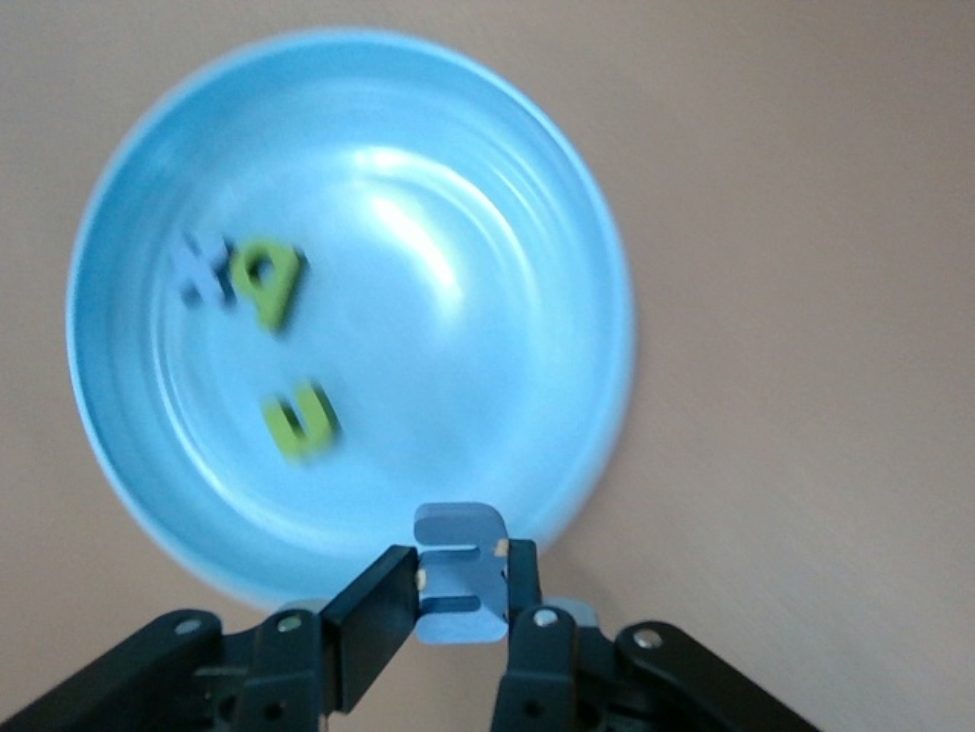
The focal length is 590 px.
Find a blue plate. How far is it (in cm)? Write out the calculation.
Location: (459, 324)
Edges: (72, 371), (619, 243)
Apparent span = sqrt((619 - 72)**2 + (371 - 243)**2) = 562 px
Actual span ~ 19.7 cm
Distance = focal length * actual span / apparent span = 590 * 19.7 / 562 = 20.7 cm
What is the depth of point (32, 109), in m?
0.24
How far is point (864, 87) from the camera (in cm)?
20.4
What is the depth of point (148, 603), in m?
0.24
